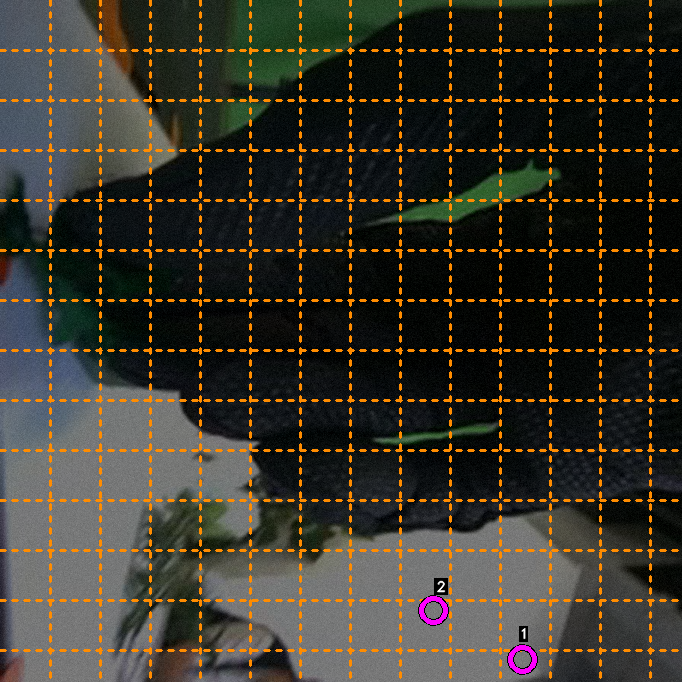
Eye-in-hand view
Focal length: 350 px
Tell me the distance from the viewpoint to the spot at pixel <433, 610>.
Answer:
2.75 m
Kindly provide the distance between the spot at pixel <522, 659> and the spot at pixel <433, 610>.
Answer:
0.64 m
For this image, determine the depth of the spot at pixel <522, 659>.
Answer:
2.84 m
